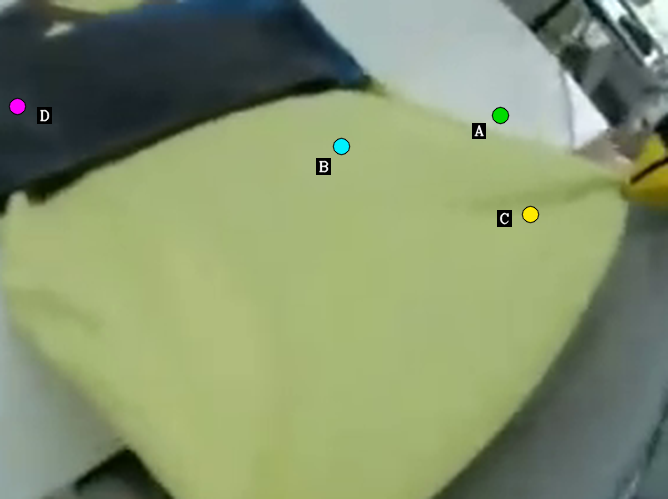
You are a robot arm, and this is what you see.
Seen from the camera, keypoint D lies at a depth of 26 cm.
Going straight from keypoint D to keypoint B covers 20 cm.
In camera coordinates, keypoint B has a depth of 31 cm.
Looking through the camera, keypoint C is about 28 cm away.
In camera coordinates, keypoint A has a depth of 54 cm.
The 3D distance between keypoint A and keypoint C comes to 30 cm.
